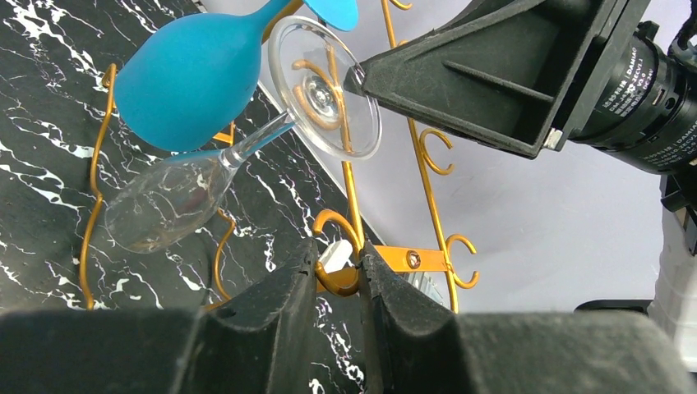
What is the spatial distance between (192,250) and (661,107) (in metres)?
0.46

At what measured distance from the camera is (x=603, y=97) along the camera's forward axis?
0.560 feet

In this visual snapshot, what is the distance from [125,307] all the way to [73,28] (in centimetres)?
33.8

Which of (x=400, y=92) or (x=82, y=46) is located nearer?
(x=400, y=92)

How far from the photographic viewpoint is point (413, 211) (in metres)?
0.75

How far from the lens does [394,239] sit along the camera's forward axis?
2.641ft

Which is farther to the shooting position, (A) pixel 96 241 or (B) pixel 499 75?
(A) pixel 96 241

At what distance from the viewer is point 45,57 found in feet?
1.28

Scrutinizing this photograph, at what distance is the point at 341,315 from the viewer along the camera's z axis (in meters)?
0.61

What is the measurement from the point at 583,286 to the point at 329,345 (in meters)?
0.54

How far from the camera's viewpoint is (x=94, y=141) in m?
0.40

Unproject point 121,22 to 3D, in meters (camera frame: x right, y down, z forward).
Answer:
(-0.297, -0.240, 0.472)

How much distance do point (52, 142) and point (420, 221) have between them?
623 mm

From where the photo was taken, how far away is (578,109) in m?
0.16

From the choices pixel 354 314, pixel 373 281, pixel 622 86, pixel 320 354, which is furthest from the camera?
pixel 354 314

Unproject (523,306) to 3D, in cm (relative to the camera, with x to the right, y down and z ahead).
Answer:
(41.6, 24.4, 81.1)

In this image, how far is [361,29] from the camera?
57.0 cm

